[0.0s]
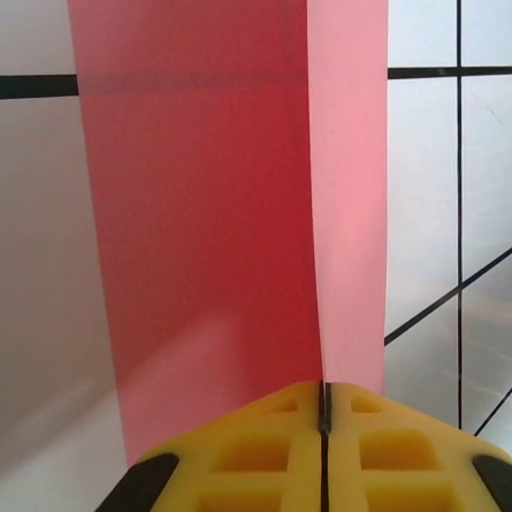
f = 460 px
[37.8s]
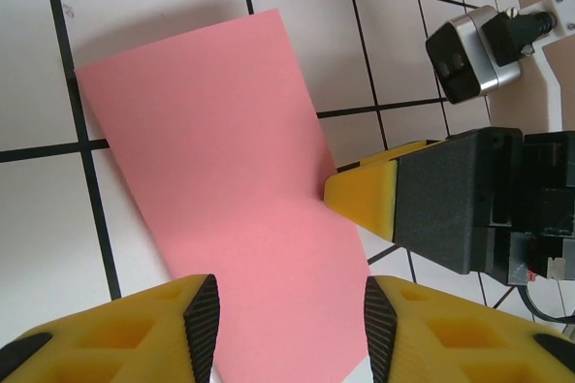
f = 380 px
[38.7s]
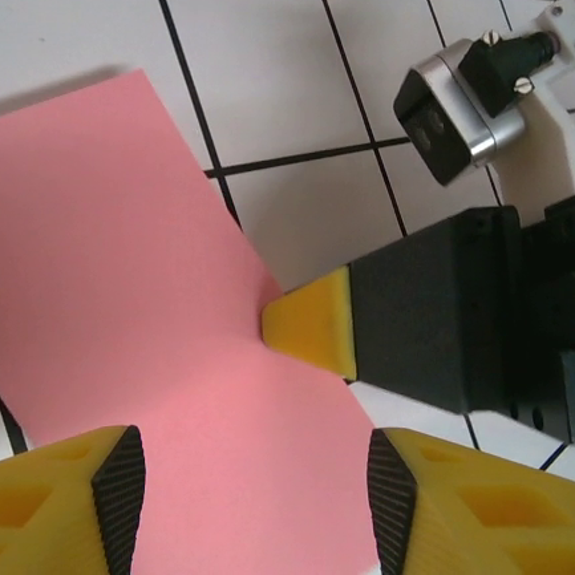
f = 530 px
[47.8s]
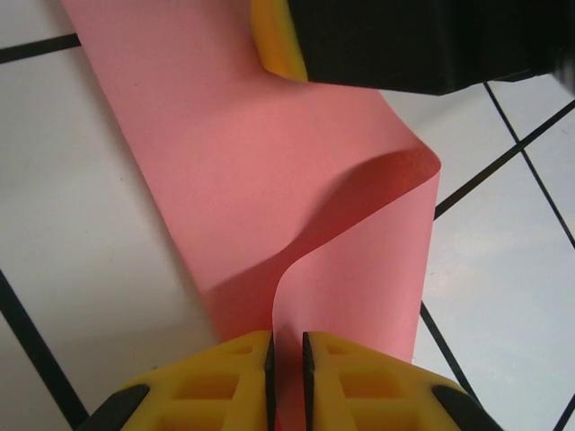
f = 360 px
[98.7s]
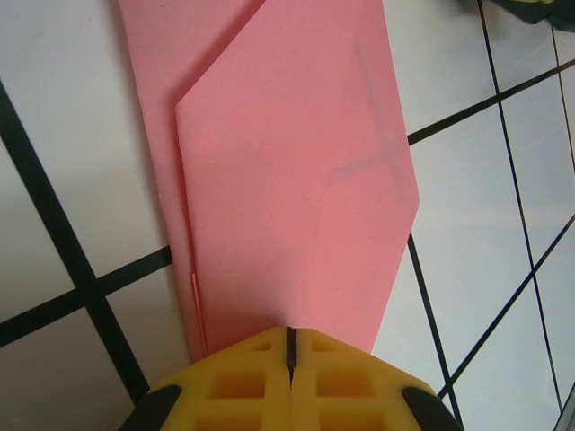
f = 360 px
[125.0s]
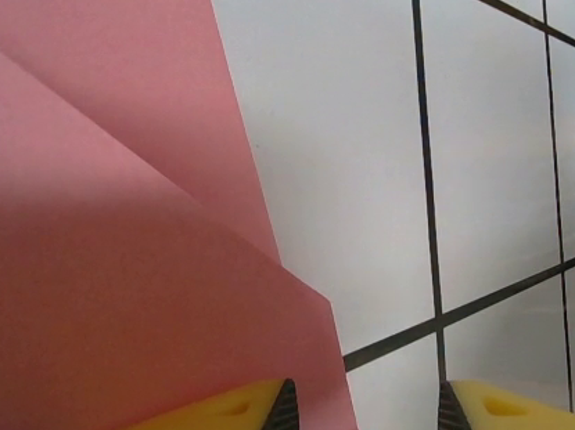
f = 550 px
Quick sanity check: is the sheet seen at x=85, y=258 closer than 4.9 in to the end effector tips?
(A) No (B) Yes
B
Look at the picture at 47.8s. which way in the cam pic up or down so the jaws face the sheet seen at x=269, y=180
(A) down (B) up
B
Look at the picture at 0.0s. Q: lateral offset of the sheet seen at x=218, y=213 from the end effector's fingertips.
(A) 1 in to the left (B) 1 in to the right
A
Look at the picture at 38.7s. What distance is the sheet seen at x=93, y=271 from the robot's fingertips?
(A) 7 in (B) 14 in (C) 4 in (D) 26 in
C
